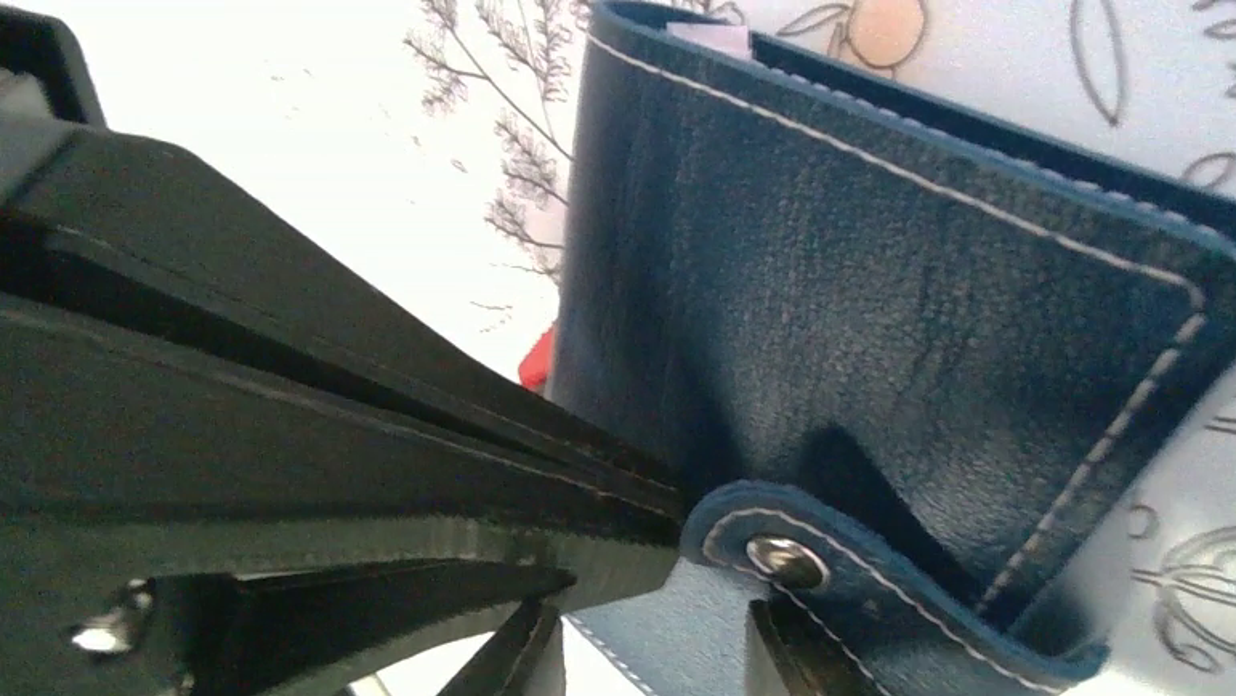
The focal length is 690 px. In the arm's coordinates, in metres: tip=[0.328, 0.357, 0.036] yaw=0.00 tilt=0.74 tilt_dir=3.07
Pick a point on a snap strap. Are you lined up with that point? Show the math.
Snap strap: at (786, 558)
Spot straight below the gripper: (705, 604)
Offset right in the picture: about 0.015 m
Offset up in the picture: about 0.018 m
Picture right, in the arm's axes = (cos(yaw), sin(yaw)) = (cos(0.00), sin(0.00)) = (1.000, 0.000)
Picture up, in the arm's axes = (-sin(yaw), cos(yaw)) = (0.000, 1.000)
Move = offset right * picture right + offset up * picture up = 0.015 * (1.000, 0.000) + 0.018 * (0.000, 1.000) = (0.015, 0.018) m
New position = tip + move = (0.328, 0.357) + (0.015, 0.018) = (0.343, 0.375) m
Distance to move = sqrt(0.015^2 + 0.018^2) = 0.023 m
Lined up (within 0.02 m)? 0.023 >= 0.02, so no
